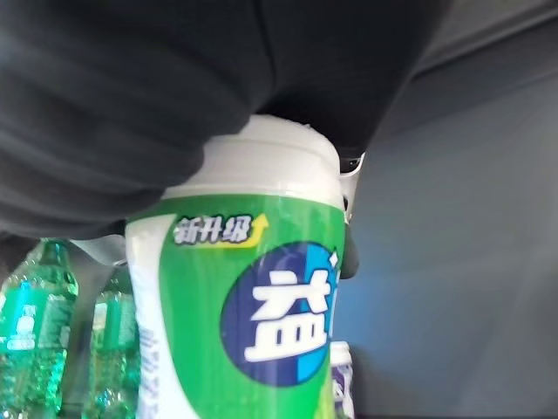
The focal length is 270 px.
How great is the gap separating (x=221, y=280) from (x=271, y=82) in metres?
0.048

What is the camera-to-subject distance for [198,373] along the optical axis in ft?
0.218

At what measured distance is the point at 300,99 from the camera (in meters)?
0.073

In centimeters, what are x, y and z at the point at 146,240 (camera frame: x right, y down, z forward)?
(-3.1, 0.4, 7.1)

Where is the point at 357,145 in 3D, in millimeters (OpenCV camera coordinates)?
(33, -28, 98)

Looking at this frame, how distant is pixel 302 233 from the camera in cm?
7.3

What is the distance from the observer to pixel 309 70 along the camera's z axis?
6.4cm

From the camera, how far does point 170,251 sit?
0.069 metres

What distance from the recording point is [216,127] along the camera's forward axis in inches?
2.54

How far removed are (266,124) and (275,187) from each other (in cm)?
1.7

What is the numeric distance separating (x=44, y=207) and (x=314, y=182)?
65 millimetres

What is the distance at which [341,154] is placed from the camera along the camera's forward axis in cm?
10.3

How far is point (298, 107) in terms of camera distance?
0.076 m

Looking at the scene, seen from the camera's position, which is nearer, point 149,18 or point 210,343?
point 149,18

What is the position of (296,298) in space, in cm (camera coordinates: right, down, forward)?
(0.8, 2.0, 7.2)

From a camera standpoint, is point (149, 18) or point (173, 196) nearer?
point (149, 18)

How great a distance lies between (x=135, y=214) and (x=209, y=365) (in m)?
0.042

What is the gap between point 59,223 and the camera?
0.067 meters

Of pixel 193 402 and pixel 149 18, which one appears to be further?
pixel 193 402

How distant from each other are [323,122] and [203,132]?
0.039 m
